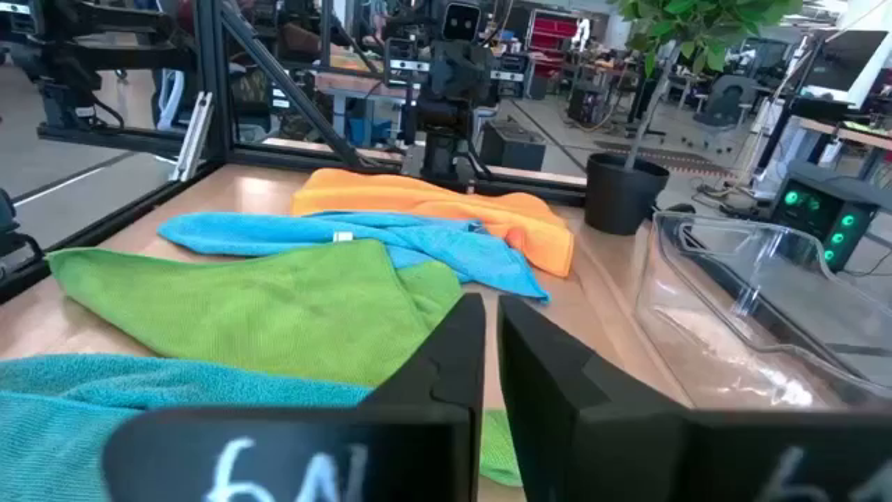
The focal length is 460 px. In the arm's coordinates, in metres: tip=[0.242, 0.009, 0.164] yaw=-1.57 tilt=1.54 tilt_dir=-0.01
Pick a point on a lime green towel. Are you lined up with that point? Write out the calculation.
Lime green towel: at (311, 313)
Going straight down, the gripper lands: below the picture
Error right in the picture ≈ -0.114 m
Error up in the picture ≈ 0.262 m
Picture right, in the arm's axes = (cos(yaw), sin(yaw)) = (cos(-1.57), sin(-1.57)) = (0.001, -1.000)
Picture up, in the arm's axes = (-sin(yaw), cos(yaw)) = (1.000, 0.001)
Move = error right * picture right + error up * picture up = -0.114 * (0.001, -1.000) + 0.262 * (1.000, 0.001) = (0.262, 0.114) m
Target = tip + move = (0.242, 0.009) + (0.262, 0.114) = (0.504, 0.123) m
Length of the move = sqrt(0.262^2 + 0.114^2) = 0.286 m
Lined up (within 0.02 m)? 0.286 >= 0.02, so no
